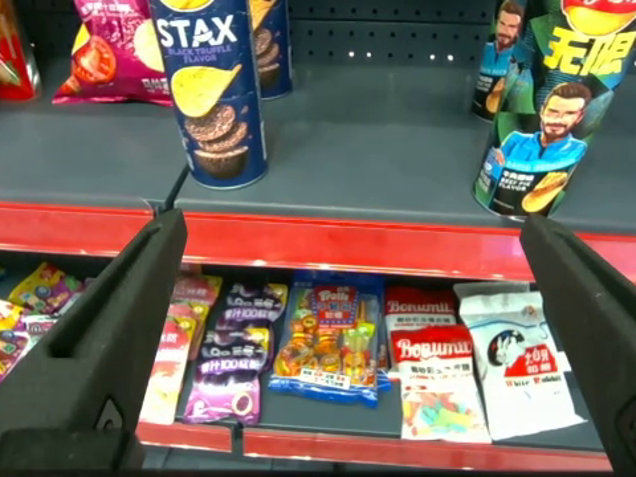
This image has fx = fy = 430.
true distance the spot at 469,330 to the spot at 490,358: 0.052 m
lens-to-shelf lip at 338,244 distance: 0.329 m
